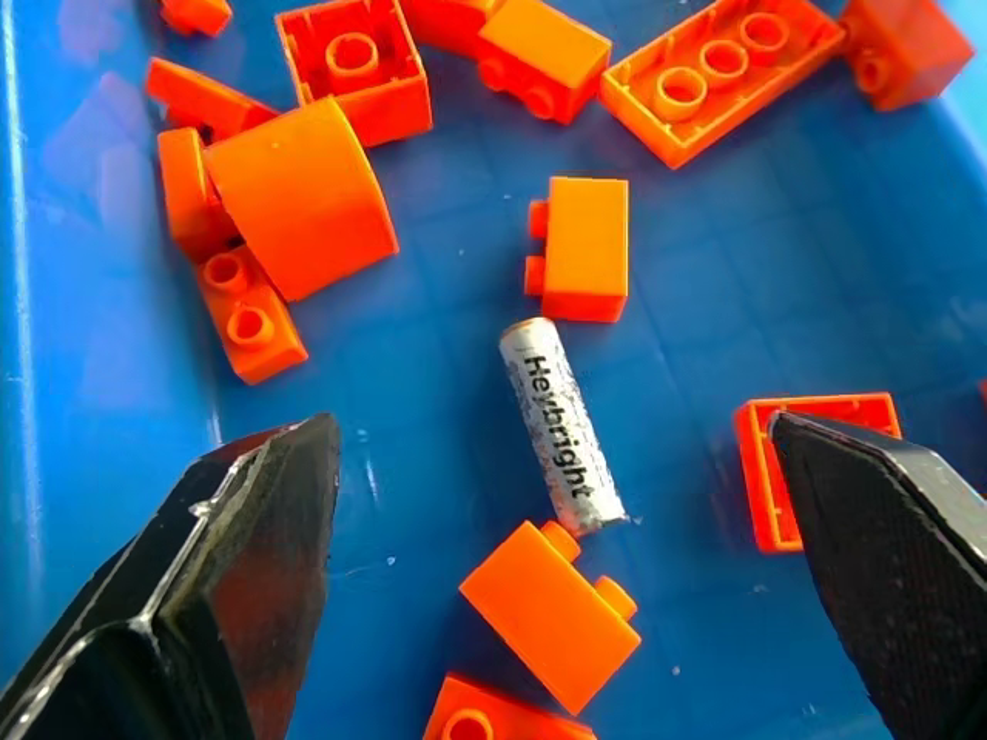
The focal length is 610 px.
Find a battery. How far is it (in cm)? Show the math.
Position in the image: (583, 494)
Endpoints: (519, 322), (596, 529)
Span in pixels = sqrt((596 - 519)^2 + (529 - 322)^2) = 221 px
True span: about 4.7 cm
Distance = focal length * true span / span in pixels = 610 * 4.7 / 221 = 13.0 cm
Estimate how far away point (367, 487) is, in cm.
13.7
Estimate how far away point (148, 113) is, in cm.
15.4
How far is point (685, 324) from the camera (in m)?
0.148
